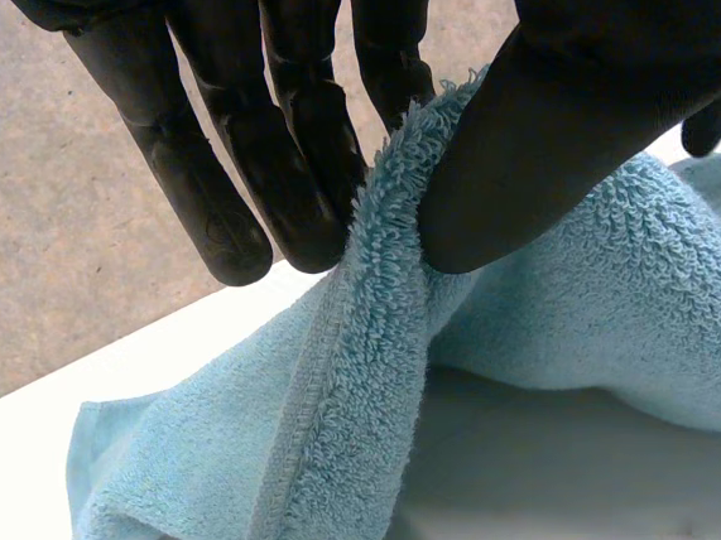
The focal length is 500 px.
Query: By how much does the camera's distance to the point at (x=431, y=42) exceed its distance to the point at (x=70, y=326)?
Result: Something like 18.6 centimeters.
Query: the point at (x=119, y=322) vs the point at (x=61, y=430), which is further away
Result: The point at (x=119, y=322) is deeper.
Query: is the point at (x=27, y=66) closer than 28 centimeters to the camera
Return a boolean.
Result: False
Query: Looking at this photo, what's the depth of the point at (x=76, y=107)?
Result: About 63.8 centimeters from the camera.
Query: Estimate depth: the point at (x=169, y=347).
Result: Maybe 61.5 centimeters.
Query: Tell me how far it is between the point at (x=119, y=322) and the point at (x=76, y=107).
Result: About 28.9 centimeters apart.
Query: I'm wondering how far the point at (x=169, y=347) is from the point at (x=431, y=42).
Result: 65.5 centimeters or so.
